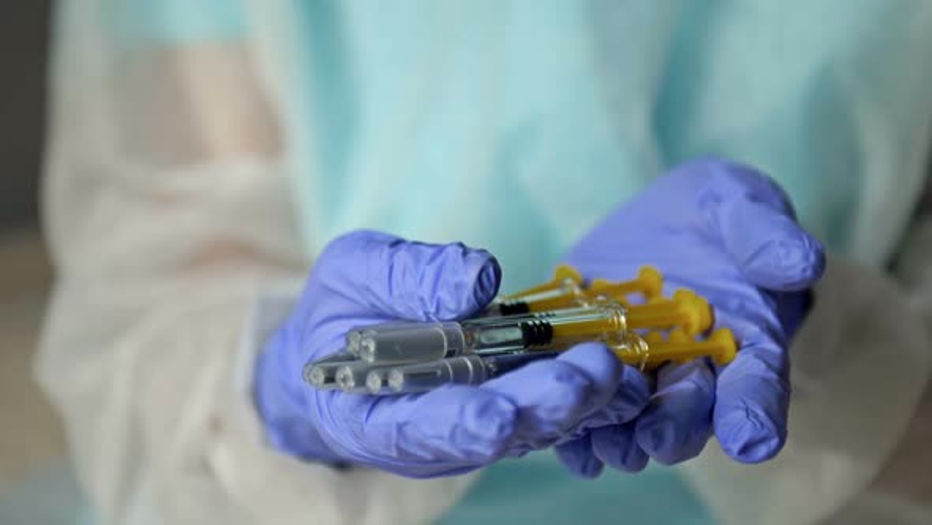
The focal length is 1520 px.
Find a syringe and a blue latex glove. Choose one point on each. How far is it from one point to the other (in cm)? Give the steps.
Syringe: pixel (515, 361), depth ≈ 50.7 cm
Blue latex glove: pixel (438, 411), depth ≈ 47.1 cm
Offset across the image ≈ 2.8 cm
Depth offset = 50.7 - 47.1 = 3.6 cm
Straight-line distance = √(offset across the image² + depth offset²) = √(2.8² + 3.6²) = 4.6 cm
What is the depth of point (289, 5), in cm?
71.4
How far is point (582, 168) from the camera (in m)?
0.70
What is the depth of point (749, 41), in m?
0.70
